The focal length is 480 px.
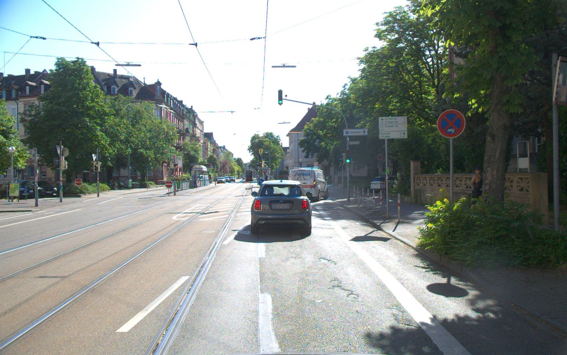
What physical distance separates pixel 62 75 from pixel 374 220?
43.3 metres

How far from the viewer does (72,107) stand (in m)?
47.7

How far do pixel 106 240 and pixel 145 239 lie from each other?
940 millimetres

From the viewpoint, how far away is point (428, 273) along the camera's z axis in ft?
25.2

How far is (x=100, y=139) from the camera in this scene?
48.5 metres

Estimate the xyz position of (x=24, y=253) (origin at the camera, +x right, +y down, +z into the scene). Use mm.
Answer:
(-5404, 1545, 9775)

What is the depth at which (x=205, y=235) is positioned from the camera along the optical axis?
12.2 meters

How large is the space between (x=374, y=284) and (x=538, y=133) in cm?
1322

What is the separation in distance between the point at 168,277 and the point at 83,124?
145 ft

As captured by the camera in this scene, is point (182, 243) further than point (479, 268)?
Yes

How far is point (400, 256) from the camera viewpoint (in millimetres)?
9407

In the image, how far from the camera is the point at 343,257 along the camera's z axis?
29.7 ft

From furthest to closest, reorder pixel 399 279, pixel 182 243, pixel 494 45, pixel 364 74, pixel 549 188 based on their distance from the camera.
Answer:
pixel 364 74 > pixel 549 188 > pixel 182 243 > pixel 494 45 > pixel 399 279

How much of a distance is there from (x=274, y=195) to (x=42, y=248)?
558cm

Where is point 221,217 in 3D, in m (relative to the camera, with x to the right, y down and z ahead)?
(-2.40, 1.48, 17.17)

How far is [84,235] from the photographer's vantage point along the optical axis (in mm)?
12662

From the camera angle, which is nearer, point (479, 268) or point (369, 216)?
point (479, 268)

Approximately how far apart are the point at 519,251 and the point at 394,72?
28045mm

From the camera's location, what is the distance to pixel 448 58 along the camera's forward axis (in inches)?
367

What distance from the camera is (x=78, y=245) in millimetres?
10721

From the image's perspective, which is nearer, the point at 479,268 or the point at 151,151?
the point at 479,268

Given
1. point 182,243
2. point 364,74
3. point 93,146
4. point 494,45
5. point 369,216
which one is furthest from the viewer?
point 93,146

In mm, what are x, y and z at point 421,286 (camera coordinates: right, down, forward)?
(1879, 1495, 6697)
